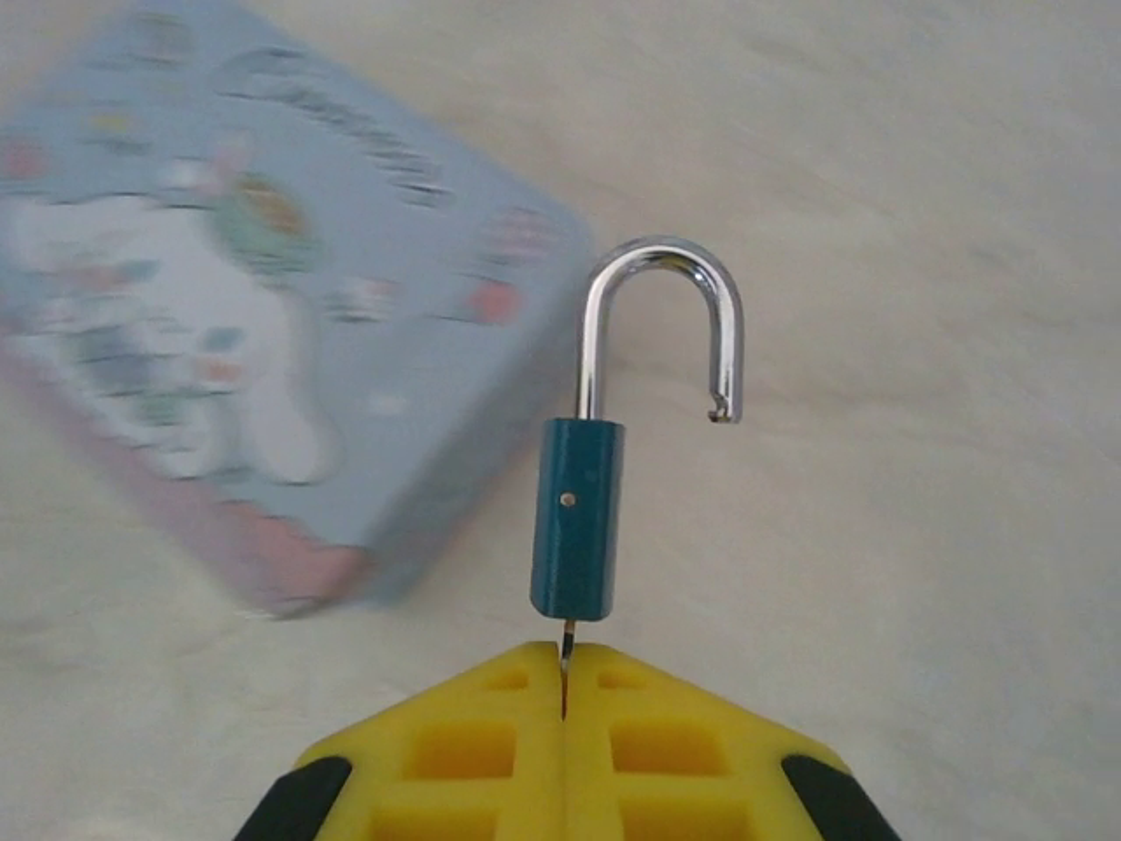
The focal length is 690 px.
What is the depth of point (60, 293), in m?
0.187
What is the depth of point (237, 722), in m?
0.225
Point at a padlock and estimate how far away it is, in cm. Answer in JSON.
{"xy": [577, 519], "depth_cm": 8.5}
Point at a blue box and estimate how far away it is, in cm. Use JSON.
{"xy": [246, 298], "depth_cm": 18.3}
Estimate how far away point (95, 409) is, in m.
0.178
